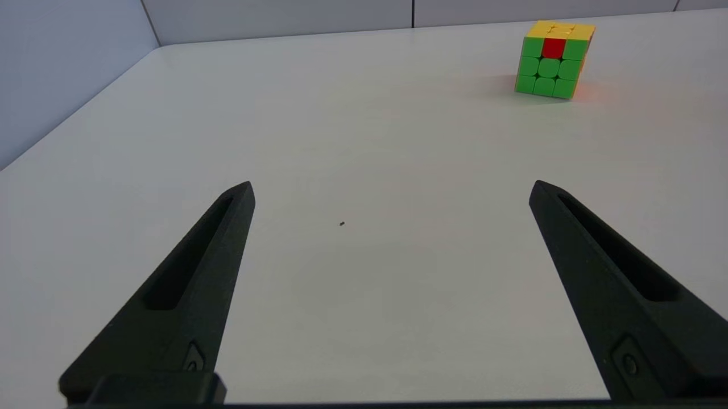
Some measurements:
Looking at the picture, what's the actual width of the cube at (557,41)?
It's about 57 mm across.
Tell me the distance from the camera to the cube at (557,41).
I'd say 339 mm.
